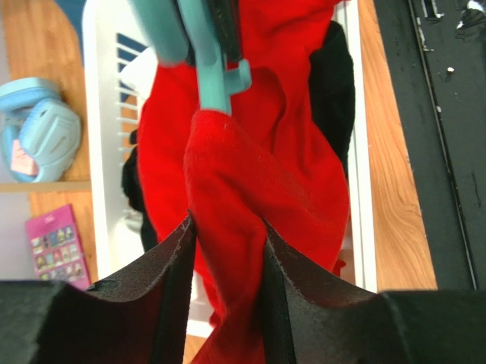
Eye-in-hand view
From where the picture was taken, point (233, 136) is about 13.5cm away.
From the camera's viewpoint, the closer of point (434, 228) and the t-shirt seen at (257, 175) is the t-shirt seen at (257, 175).
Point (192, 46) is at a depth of 13.8cm.
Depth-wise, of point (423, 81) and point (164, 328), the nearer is point (164, 328).
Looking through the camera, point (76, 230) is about 60.9cm away.
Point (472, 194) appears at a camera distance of 37.3cm.
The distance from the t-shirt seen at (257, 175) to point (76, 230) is 57.3cm.
